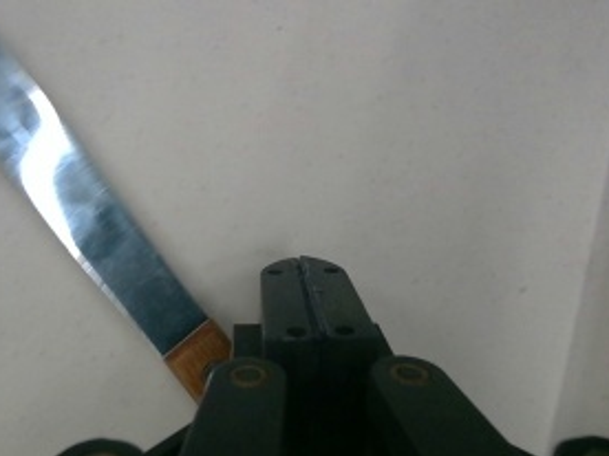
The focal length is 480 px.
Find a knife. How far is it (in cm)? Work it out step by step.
Location: (5, 109)
Opposite edges: (36, 209), (91, 165)
Apparent span = sqrt((91 - 36)^2 + (209 - 165)^2) = 70 px
True span ≈ 1.6 cm
Depth = focal length * true span / apparent span = 480 * 1.6 / 70 = 11.0 cm
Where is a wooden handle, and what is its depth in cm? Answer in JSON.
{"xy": [204, 349], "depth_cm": 10.6}
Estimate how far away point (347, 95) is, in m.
0.126
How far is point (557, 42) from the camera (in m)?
0.141
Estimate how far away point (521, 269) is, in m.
0.129
